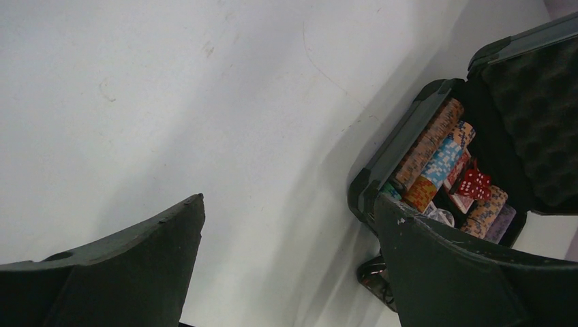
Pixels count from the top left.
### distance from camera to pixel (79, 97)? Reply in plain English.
The distance between the lens and pixel (79, 97) is 22.8 cm.

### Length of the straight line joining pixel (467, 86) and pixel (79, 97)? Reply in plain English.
Pixel (467, 86) and pixel (79, 97) are 41.3 cm apart.

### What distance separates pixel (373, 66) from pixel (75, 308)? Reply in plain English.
From pixel (373, 66) to pixel (75, 308) it is 36.4 cm.

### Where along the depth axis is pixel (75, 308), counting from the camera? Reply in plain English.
The camera is separated from pixel (75, 308) by 6.2 cm.

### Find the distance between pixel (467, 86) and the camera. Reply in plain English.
The camera sees pixel (467, 86) at a depth of 36.5 cm.

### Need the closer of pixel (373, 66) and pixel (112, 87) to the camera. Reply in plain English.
Of pixel (373, 66) and pixel (112, 87), the camera is closer to pixel (112, 87).

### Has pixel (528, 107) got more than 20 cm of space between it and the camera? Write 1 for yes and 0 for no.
1

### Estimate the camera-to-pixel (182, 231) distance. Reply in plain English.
Pixel (182, 231) has a depth from the camera of 11.8 cm.

